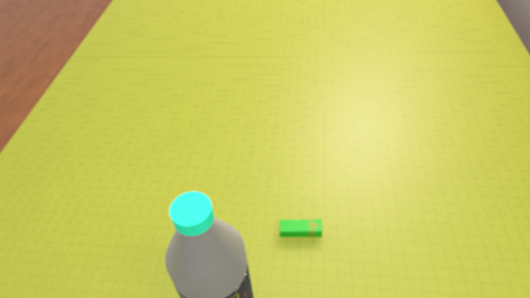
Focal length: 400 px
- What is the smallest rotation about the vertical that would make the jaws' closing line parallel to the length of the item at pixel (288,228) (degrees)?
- approximately 2°
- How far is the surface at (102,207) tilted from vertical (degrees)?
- approximately 90°
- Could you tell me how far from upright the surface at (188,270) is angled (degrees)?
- approximately 26°
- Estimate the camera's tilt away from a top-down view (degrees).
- approximately 45°
